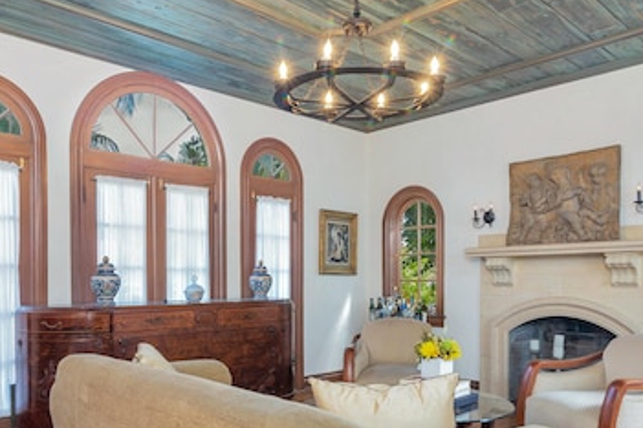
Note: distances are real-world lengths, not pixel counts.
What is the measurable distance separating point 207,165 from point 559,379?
356cm

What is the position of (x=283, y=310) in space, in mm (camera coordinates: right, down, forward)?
(-353, 881, 5076)

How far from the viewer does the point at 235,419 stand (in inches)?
68.3

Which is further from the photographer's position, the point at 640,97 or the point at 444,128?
the point at 444,128

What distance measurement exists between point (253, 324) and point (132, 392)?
2606 mm

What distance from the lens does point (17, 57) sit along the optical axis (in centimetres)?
432

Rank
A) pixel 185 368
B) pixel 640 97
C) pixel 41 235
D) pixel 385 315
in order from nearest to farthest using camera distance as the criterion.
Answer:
pixel 185 368 → pixel 41 235 → pixel 640 97 → pixel 385 315

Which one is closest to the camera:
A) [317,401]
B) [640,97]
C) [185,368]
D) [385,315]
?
[317,401]

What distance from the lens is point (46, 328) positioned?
381cm

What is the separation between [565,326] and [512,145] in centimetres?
186

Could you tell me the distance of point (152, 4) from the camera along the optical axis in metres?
4.00

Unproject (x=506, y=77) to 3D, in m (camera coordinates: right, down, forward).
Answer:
(1.70, -1.23, 5.48)

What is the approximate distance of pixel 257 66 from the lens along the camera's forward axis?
5104 millimetres

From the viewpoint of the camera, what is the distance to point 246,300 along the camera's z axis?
481 cm

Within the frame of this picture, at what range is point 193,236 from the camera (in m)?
5.29

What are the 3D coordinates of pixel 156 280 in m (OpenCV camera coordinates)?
(-1.46, 0.60, 4.94)

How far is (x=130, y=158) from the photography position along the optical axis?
491 centimetres

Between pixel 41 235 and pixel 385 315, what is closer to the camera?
pixel 41 235

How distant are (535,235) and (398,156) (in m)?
1.93

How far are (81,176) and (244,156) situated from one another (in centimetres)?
170

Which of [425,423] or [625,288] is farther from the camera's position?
[625,288]

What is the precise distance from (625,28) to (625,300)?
2.18m

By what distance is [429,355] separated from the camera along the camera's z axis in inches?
134
